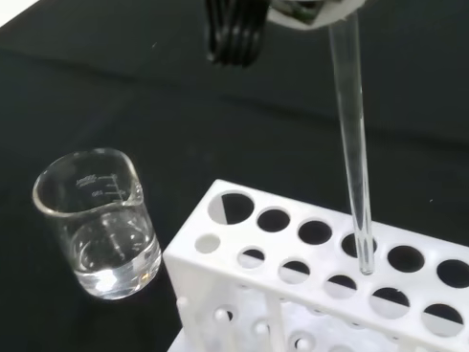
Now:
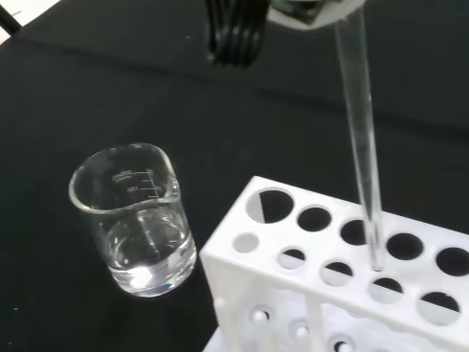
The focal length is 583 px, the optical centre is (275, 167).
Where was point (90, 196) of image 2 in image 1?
[54, 200]
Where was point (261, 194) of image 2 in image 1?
[223, 197]
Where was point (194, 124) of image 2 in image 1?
[160, 131]
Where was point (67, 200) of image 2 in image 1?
[31, 204]
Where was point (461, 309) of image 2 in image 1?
[410, 303]
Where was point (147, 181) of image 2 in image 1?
[112, 185]
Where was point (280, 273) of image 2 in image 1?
[241, 272]
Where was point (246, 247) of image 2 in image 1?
[208, 247]
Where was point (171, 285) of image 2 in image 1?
[136, 287]
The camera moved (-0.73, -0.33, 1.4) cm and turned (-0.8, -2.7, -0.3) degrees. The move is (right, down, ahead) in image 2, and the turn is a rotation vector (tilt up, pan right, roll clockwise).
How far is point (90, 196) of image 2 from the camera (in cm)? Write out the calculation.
Same point in image 1: (54, 200)
Lens distortion: small
Corrected for the turn = (54, 200) rotated by (0.8, 2.7, 0.3) degrees = (85, 190)
Shift in y = 190 - 196 = -6 px, too small to triangulate
Depth: about 41.0 cm
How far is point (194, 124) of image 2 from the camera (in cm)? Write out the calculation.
Same point in image 1: (160, 131)
Lens distortion: small
Corrected for the turn = (160, 131) rotated by (0.8, 2.7, 0.3) degrees = (188, 123)
Shift in x = 188 - 194 = -6 px, too small to triangulate
Depth: about 58.2 cm
